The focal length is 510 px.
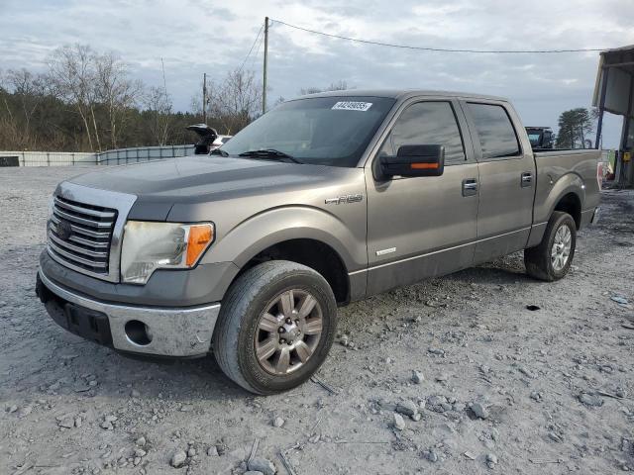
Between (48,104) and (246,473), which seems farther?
(48,104)

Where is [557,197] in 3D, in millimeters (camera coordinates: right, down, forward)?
(2441, -408, 5230)

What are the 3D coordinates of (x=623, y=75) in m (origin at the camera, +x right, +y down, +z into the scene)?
(8.19, -4.33, 13.75)

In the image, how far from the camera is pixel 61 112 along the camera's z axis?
47781 mm

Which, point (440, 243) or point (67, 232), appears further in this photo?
point (440, 243)

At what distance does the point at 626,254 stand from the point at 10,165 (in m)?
30.1

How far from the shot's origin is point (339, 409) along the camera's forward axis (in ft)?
9.64

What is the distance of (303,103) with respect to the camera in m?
4.33

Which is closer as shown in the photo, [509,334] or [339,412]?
[339,412]

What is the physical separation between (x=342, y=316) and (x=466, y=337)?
39.8 inches

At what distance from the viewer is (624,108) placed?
13969 mm

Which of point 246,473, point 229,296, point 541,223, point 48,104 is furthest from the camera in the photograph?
point 48,104

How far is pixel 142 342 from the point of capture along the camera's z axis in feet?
8.99

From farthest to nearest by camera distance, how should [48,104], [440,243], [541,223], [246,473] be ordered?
[48,104], [541,223], [440,243], [246,473]

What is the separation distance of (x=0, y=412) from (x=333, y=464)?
6.14 feet

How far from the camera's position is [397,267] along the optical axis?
3.71 m

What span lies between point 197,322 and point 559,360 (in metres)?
2.50

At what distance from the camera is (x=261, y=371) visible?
2930 millimetres

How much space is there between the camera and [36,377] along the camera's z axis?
10.6ft

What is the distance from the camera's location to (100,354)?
3.55 metres

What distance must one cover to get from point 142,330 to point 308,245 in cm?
115

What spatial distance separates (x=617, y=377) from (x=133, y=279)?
3058mm

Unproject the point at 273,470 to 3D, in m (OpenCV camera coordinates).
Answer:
(-0.20, 1.09, 2.40)
